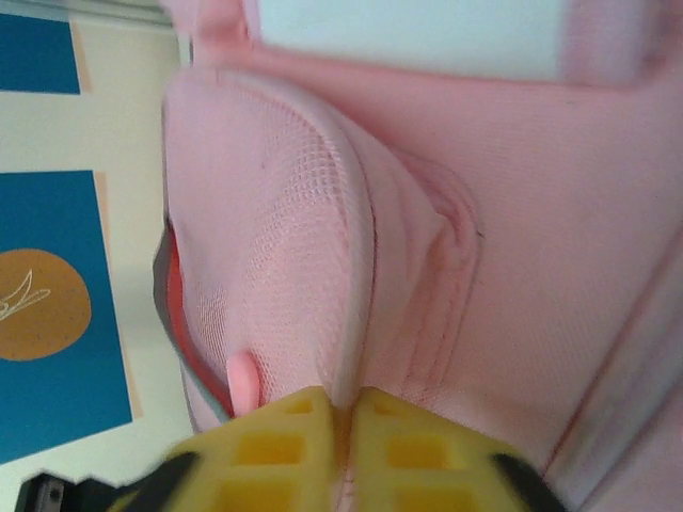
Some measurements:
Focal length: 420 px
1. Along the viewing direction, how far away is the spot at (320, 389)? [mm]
86 mm
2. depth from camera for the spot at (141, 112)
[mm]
651 mm
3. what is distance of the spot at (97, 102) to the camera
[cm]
61.9 cm
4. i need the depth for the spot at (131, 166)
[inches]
25.7 in
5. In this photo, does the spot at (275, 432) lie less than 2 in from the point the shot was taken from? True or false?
False
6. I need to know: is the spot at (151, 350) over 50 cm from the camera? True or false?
True
